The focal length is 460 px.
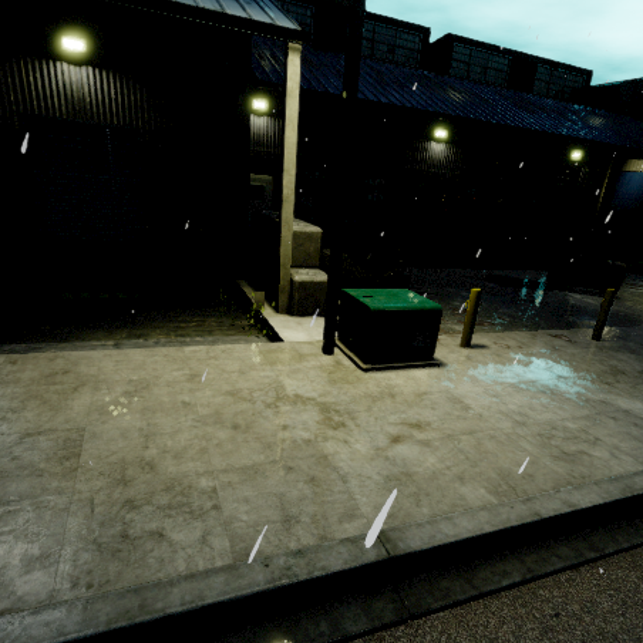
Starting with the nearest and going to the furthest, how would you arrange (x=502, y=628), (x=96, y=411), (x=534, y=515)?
(x=502, y=628)
(x=534, y=515)
(x=96, y=411)

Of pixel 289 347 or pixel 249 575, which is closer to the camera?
pixel 249 575

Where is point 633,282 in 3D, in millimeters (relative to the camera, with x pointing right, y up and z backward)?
(14178, 1686, -20170)

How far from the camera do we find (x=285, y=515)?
4.05 m

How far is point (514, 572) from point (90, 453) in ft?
14.3

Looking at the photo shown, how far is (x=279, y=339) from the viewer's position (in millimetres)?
9696

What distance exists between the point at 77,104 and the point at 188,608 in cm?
1455

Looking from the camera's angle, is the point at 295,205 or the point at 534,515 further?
the point at 295,205

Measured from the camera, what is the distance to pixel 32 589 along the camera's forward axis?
3.18 metres

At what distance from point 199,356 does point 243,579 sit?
471 cm

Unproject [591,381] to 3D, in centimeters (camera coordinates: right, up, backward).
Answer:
(481, -110, -778)

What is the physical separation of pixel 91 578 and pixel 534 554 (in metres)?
3.80

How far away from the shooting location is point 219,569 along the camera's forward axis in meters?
3.39

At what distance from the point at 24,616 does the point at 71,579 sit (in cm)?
36

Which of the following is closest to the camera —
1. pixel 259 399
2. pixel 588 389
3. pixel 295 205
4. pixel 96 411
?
pixel 96 411

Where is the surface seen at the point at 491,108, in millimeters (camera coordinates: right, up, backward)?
(7241, 8846, -19975)

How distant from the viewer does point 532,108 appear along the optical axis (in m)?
22.2

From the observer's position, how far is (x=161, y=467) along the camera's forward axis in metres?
4.65

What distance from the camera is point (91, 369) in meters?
6.83

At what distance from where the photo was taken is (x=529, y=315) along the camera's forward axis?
1273 centimetres

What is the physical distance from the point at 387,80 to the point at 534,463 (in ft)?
59.7

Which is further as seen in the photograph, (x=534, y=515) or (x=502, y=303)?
(x=502, y=303)

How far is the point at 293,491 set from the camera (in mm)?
4391
